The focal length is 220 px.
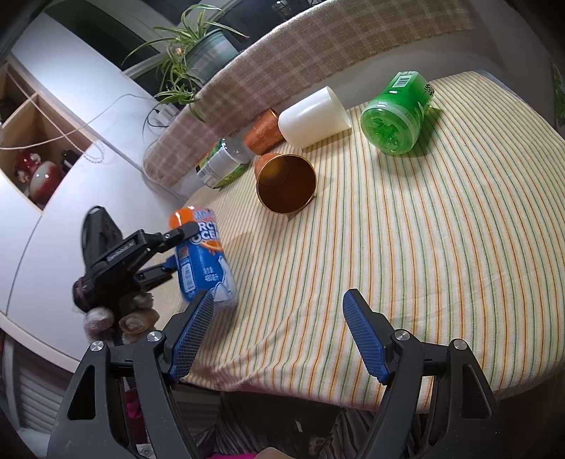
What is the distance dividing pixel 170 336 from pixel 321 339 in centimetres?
12.6

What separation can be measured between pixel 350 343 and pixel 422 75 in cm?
43.6

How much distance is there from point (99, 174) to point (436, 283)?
0.78 metres

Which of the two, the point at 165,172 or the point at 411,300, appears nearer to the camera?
the point at 411,300

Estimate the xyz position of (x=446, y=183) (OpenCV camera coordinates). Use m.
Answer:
(0.154, -0.047, 0.151)

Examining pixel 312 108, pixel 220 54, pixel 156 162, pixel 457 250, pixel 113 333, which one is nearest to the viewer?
pixel 457 250

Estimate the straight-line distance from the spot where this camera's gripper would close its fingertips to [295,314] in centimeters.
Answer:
7.1

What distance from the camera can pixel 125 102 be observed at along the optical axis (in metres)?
0.54

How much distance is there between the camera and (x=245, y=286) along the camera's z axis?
254 mm

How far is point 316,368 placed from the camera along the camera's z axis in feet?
0.48

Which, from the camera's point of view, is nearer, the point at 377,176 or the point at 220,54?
the point at 377,176

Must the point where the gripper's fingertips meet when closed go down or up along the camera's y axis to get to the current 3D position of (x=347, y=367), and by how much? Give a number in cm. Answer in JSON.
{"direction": "down", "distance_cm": 6.2}

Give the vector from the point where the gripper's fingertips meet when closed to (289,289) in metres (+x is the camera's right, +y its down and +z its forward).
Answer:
(0.010, 0.018, 0.081)

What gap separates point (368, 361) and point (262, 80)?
43.6 centimetres

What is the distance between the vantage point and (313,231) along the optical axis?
233 mm

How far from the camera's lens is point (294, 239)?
24.3cm

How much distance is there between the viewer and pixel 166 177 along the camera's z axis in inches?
23.83

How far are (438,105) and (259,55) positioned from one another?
0.30 metres

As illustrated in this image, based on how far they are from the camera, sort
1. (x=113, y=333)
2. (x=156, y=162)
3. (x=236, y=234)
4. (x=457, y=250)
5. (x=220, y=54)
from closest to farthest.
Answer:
(x=457, y=250) < (x=113, y=333) < (x=236, y=234) < (x=220, y=54) < (x=156, y=162)

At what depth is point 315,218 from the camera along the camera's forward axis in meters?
0.24

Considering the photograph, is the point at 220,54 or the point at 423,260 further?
the point at 220,54

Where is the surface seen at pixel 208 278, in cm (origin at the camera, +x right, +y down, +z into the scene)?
(-7.3, 4.5, 21.4)

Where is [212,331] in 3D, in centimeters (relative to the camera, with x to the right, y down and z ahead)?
(-8.4, 12.2, 24.8)

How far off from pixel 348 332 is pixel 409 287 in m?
0.06

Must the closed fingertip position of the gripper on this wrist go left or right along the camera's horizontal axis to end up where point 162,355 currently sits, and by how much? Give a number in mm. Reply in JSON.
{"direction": "left", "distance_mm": 45}

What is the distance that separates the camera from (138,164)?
581 millimetres

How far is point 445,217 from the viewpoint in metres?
0.14
